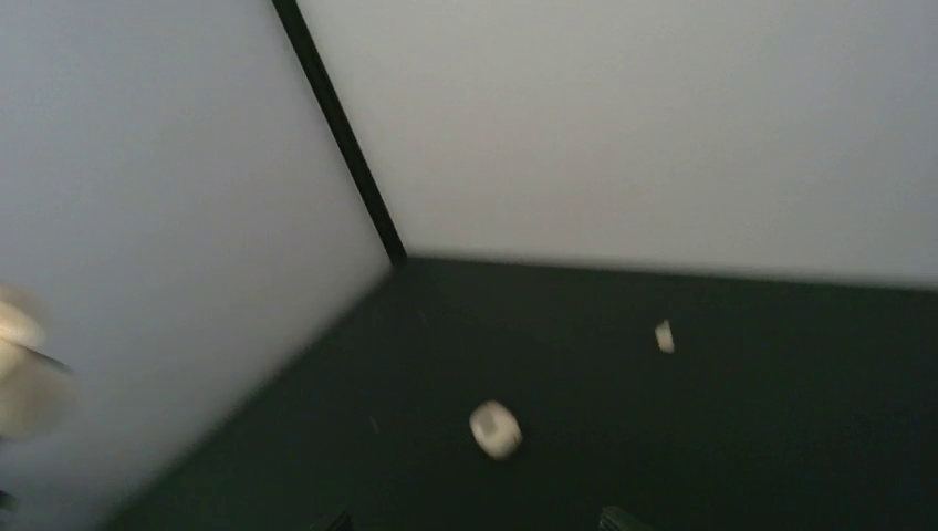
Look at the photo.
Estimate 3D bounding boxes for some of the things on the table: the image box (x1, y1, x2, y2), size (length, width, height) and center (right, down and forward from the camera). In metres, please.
1. small white block: [470, 400, 522, 460]; [0.071, 0.048, 0.026]; [0.028, 0.186, 0.549] m

